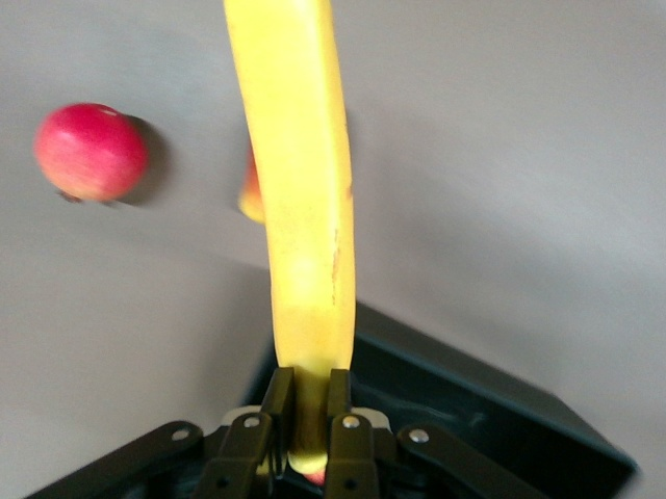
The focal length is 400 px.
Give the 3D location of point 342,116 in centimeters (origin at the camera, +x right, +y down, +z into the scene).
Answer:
(0.2, -4.5, 13.1)

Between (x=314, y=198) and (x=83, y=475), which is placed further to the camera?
(x=314, y=198)

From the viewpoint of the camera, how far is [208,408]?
43.1cm

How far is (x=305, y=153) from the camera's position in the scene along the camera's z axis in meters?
0.13

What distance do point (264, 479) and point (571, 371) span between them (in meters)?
0.42

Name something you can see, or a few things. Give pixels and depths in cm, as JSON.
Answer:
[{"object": "banana", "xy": [302, 207], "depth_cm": 13.4}]

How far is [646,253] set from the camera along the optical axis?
390 mm

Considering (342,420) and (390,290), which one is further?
(390,290)

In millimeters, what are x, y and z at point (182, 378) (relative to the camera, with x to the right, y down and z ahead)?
(-162, 132, 424)

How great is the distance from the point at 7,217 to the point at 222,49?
0.26 m

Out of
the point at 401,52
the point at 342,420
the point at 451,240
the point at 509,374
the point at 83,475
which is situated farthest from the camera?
the point at 509,374

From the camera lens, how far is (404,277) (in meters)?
0.40

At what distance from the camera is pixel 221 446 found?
104mm

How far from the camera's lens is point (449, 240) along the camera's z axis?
1.277ft

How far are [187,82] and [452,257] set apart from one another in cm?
29.3

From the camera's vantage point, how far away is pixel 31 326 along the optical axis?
41.2 centimetres

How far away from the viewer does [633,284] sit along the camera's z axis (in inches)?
15.65

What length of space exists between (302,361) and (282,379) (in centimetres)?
1.0
